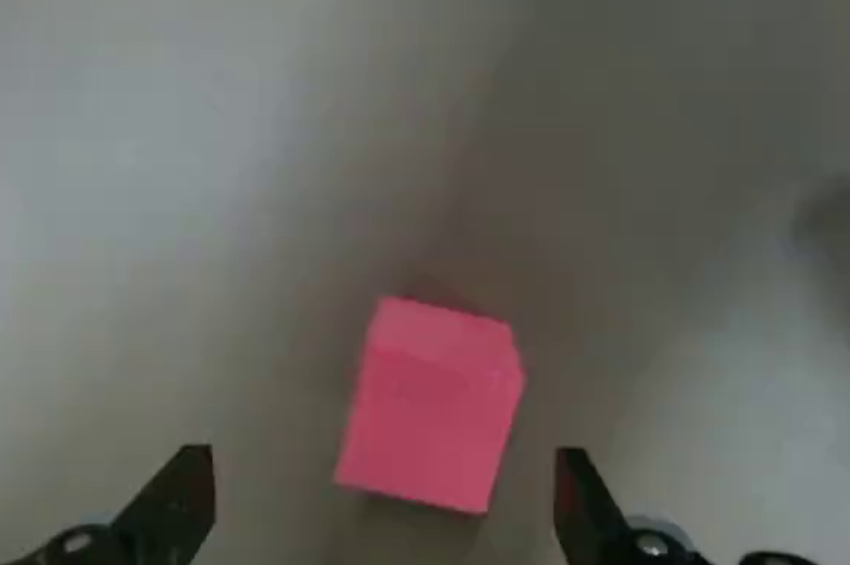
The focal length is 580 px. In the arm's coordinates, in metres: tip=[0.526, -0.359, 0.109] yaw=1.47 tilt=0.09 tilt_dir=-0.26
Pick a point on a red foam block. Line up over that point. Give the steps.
Red foam block: at (440, 380)
Going straight down, the gripper lands at: (399, 381)
Offset right in the picture ≈ 0.015 m
Offset up in the picture ≈ 0.001 m
Picture right, in the arm's axes = (cos(yaw), sin(yaw)) = (cos(1.47), sin(1.47)) = (0.101, 0.995)
Picture up, in the arm's axes = (-sin(yaw), cos(yaw)) = (-0.995, 0.101)
Move = offset right × picture right + offset up × picture up = 0.015 × (0.101, 0.995) + 0.001 × (-0.995, 0.101) = (0.001, 0.015) m
Goal = tip + move = (0.526, -0.359) + (0.001, 0.015) = (0.527, -0.344) m
Length of the move = √(0.001² + 0.015²) = 0.015 m
Lined up before moving (within 0.02 m)? 0.015 < 0.02, so yes
